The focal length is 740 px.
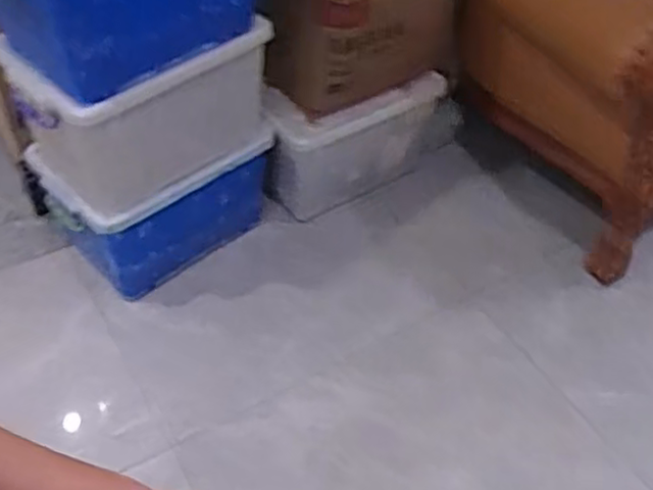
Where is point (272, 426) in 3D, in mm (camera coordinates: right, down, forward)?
(-110, 371, 1510)

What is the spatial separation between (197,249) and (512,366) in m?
0.77

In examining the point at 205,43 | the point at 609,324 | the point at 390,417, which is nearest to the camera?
the point at 205,43

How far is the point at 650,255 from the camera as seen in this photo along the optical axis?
6.027 ft

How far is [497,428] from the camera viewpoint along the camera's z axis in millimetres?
1577

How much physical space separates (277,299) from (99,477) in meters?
1.30

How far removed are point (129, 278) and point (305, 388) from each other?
0.49 metres

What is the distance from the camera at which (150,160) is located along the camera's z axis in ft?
4.70

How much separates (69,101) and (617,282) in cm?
129.1

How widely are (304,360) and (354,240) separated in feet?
1.12

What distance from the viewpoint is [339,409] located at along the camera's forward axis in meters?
1.55

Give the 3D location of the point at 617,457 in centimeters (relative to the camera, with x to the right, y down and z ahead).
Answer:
(60.1, 43.9, 153.3)

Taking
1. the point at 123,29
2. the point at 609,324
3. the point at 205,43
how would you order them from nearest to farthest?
the point at 123,29, the point at 205,43, the point at 609,324

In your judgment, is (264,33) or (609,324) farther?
(609,324)

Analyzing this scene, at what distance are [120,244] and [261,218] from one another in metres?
0.36

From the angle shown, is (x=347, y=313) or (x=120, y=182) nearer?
(x=120, y=182)

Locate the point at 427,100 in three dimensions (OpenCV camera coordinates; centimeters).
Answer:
(25.6, -36.8, 188.6)

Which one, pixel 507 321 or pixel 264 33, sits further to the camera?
pixel 507 321

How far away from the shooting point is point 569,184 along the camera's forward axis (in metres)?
1.96

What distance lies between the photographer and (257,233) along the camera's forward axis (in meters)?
1.83

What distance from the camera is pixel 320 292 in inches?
69.40

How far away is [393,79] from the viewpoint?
5.707ft

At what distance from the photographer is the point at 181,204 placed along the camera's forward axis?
1553mm
